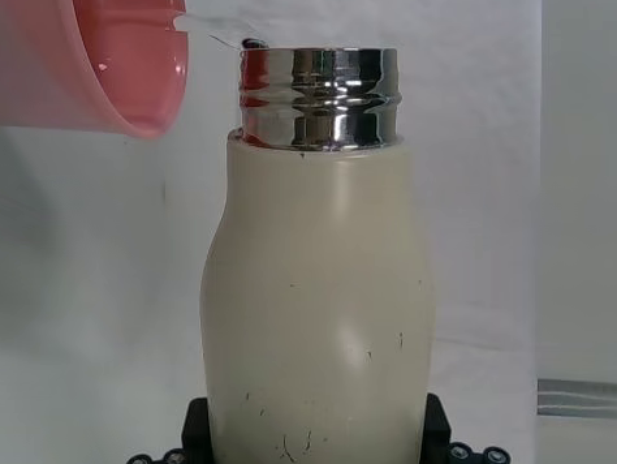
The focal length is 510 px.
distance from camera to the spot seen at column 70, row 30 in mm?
109 mm

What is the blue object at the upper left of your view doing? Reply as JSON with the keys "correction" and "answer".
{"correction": "The object at the upper left is pink, not blue.", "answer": "It is tipped on its side with its opening toward the metal neck."}

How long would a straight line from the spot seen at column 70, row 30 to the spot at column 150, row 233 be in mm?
224 mm

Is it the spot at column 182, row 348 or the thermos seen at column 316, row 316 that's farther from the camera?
the spot at column 182, row 348

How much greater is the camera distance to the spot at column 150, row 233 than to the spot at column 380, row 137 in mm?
197 mm

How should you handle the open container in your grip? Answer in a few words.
Keep it upright and steady.

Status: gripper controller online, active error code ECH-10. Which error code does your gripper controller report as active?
The active error code is ECH-10.

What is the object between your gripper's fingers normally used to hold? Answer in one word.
Drinks

